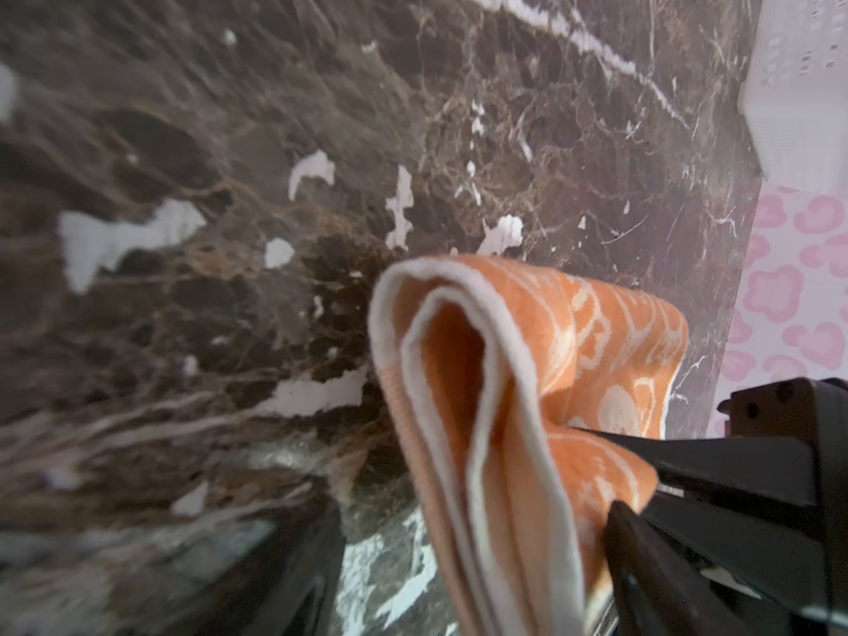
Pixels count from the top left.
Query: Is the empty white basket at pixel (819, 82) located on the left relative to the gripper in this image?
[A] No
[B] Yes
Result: A
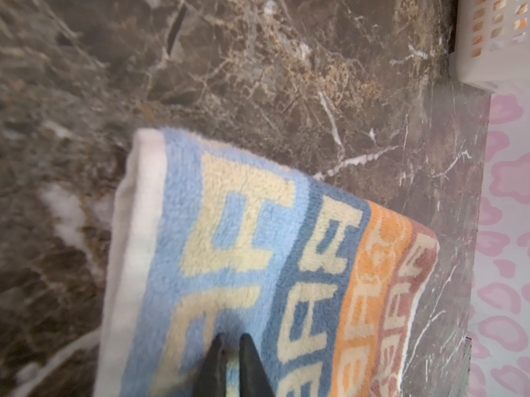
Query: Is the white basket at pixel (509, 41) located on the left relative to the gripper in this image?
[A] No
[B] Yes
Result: A
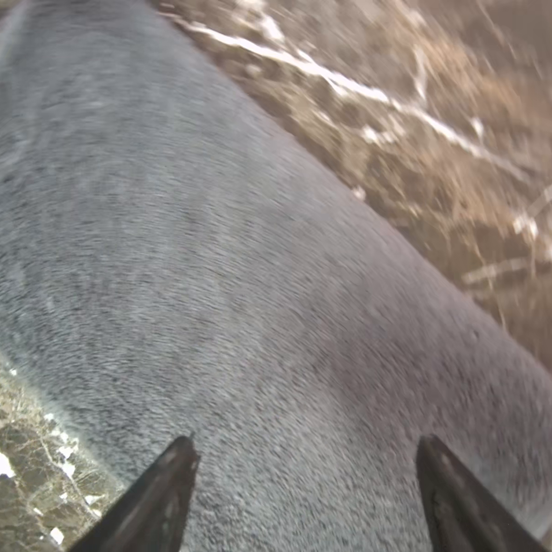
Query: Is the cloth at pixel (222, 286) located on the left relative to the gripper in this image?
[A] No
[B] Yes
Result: B
